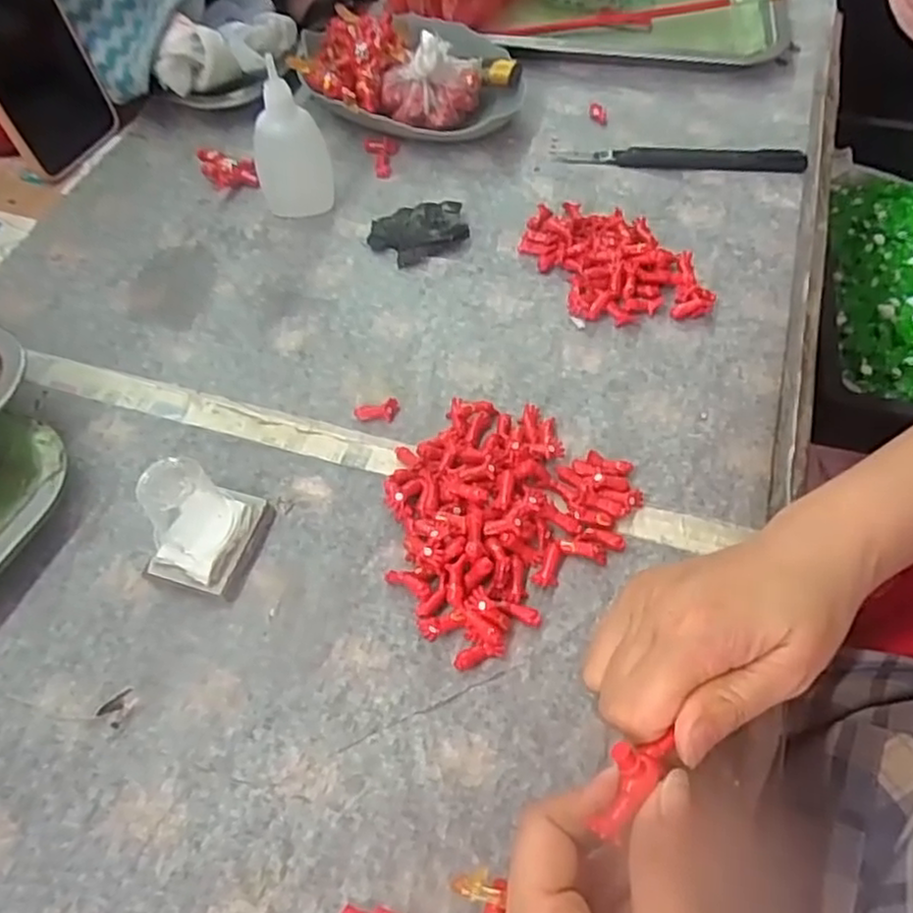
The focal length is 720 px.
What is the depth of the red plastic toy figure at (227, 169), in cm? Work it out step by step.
Endpoints: (200, 168), (257, 173)
Physical size ≈ 3.8 cm
Apparent size = √((257 − 200)² + (173 − 168)²) = 57 px
Distance = focal length × physical size / apparent size = 720 × 3.8 / 57 = 48.0 cm
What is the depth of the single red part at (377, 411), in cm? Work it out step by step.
Endpoints: (355, 418), (399, 405)
Physical size ≈ 2.4 cm
Apparent size = √((399 − 355)² + (418 − 405)²) = 46 px
Distance = focal length × physical size / apparent size = 720 × 2.4 / 46 = 37.6 cm
